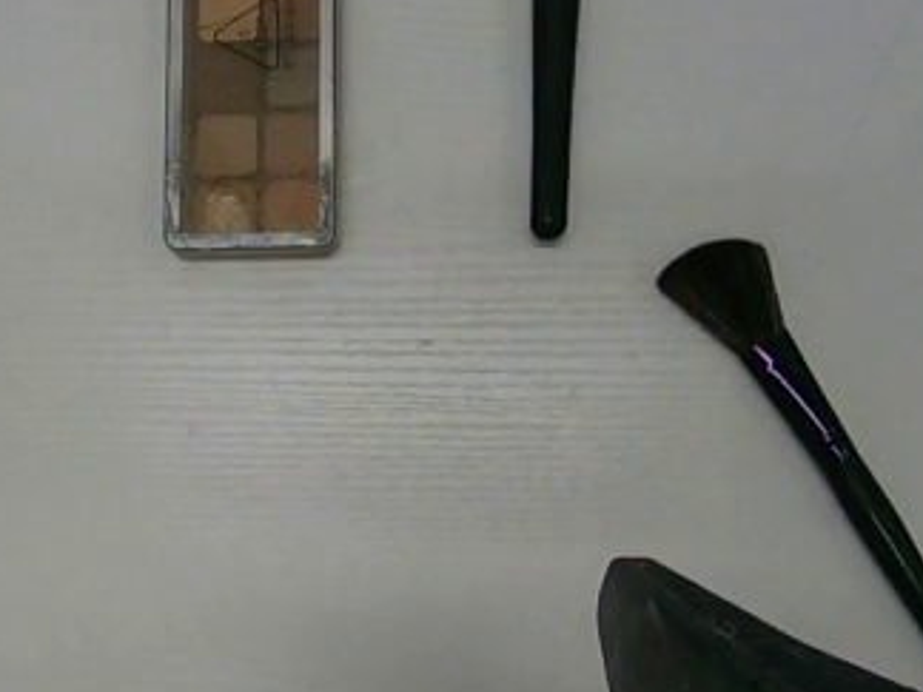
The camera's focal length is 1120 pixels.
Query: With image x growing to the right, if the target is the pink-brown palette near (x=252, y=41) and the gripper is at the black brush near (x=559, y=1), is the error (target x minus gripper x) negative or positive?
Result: Negative
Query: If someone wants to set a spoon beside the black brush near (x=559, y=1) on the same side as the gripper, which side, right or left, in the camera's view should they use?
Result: Left
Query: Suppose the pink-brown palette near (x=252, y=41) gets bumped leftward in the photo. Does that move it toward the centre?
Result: No
